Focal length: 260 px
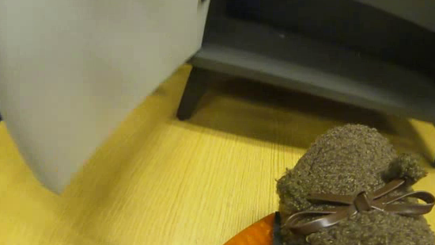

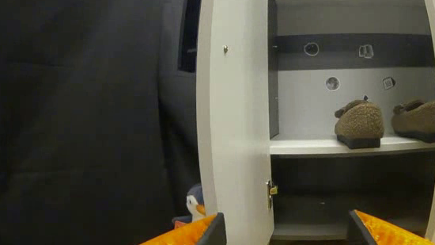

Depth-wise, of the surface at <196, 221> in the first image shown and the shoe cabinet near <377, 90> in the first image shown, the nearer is the surface at <196, 221> in the first image shown.
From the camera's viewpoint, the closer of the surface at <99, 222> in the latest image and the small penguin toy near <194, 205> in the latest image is the small penguin toy near <194, 205> in the latest image.
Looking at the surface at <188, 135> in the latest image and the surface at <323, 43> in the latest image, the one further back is the surface at <188, 135> in the latest image.
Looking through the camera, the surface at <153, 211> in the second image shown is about 0.995 m away.
